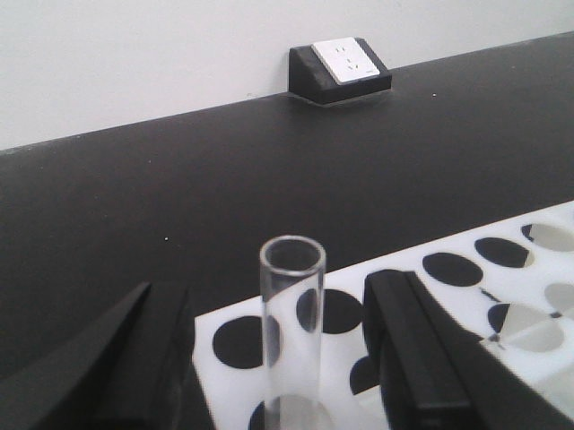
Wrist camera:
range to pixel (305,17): 27.2 in.
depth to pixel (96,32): 20.9 in.
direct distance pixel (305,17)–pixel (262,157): 11.9 in.
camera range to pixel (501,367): 3.0 in.
